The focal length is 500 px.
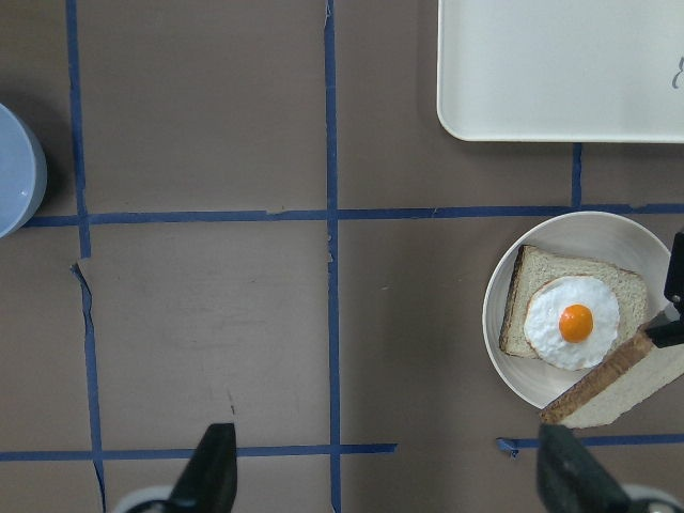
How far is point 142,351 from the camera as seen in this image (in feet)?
1.608

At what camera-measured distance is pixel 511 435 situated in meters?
0.507

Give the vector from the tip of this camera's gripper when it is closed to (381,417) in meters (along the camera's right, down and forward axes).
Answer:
(0.024, 0.103, 0.342)

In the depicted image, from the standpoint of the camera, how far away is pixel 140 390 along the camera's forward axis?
19.43 inches

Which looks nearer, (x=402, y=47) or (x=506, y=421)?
(x=402, y=47)

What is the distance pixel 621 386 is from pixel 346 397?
0.246 meters

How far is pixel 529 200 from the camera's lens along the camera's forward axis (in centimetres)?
48.7

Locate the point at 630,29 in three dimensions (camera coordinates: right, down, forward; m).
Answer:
(0.273, -0.220, 0.472)

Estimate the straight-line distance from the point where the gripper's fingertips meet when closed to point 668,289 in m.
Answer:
0.252

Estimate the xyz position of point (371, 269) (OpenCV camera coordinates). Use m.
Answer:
(0.026, 0.011, 0.489)

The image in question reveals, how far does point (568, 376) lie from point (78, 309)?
0.490 metres

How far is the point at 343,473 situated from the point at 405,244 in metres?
0.243

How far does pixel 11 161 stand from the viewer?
1.495ft

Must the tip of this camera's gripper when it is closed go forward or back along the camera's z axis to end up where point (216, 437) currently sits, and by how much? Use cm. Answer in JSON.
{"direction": "back", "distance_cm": 2.6}

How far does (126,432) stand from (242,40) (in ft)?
1.314

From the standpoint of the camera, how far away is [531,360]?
0.495 meters

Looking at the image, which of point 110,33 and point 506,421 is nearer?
point 110,33

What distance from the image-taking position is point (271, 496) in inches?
19.94

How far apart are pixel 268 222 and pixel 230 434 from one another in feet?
1.159

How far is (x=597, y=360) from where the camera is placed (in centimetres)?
47.8

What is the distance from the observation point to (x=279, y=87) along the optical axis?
471 mm

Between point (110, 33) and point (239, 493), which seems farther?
point (239, 493)

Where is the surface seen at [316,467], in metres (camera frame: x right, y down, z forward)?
(-0.029, 0.213, 0.505)

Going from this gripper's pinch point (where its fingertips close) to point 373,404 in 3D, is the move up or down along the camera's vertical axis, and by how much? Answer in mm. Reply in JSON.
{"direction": "down", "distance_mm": 90}

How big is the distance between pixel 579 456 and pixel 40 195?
0.483 m
